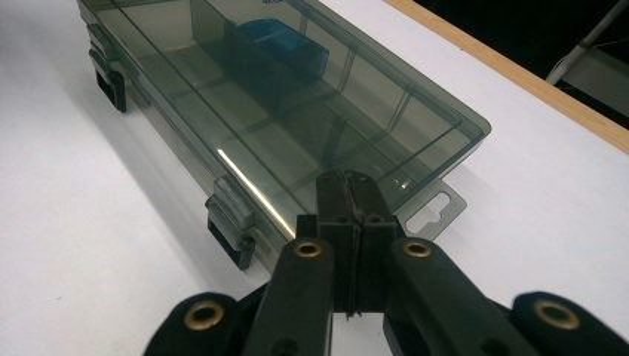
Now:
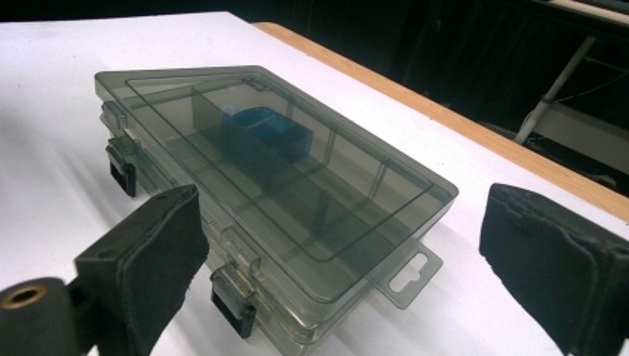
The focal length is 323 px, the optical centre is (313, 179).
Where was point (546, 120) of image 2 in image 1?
[579, 68]
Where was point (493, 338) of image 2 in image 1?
[506, 287]
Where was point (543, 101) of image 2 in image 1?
[580, 46]
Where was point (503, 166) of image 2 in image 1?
[537, 108]
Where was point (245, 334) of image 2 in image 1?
[243, 266]
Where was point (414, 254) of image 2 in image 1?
[436, 193]
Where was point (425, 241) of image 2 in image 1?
[446, 181]
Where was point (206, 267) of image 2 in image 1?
[201, 189]
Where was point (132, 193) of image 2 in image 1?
[122, 107]
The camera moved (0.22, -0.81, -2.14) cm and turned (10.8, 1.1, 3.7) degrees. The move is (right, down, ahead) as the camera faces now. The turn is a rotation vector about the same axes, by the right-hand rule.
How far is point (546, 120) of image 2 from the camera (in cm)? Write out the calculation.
In image 1: (579, 68)
Lens distortion: small
Corrected for the turn = (579, 68) rotated by (-10.8, -1.1, -3.7) degrees = (551, 118)
Shift in x = 551 − 546 = 5 px, too small to triangulate
Depth by eye ≈ 139.1 cm
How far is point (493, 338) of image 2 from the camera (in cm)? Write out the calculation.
In image 1: (506, 287)
Lens distortion: small
Corrected for the turn = (506, 287) rotated by (-10.8, -1.1, -3.7) degrees = (522, 344)
Shift in x = 522 − 493 = 29 px
Pixels from centre = 522 − 313 = 209 px
Depth = (focal length × move right − pixels from centre × move ahead) ÷ shift = (323 × 0.22 − 209 × (-2.14)) ÷ 29 = (71.06 − (-447.26)) ÷ 29 = 518.32 ÷ 29 = 17.9 cm
